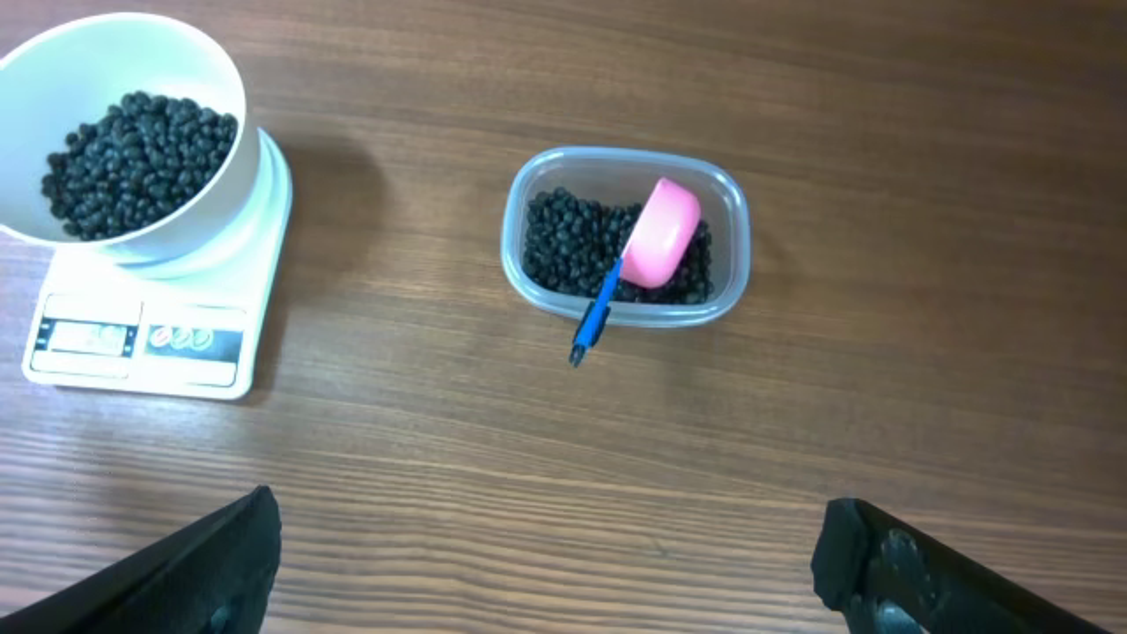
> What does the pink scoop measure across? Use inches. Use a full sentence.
The pink scoop has a width of 1.4 inches.
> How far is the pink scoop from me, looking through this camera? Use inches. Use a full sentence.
In this image, the depth of the pink scoop is roughly 14.3 inches.
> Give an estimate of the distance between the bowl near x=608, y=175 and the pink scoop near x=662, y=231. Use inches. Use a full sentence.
The segment joining the bowl near x=608, y=175 and the pink scoop near x=662, y=231 has a length of 2.7 inches.
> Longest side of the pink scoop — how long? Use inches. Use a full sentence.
The object referred to as the pink scoop is roughly 2.7 inches long.
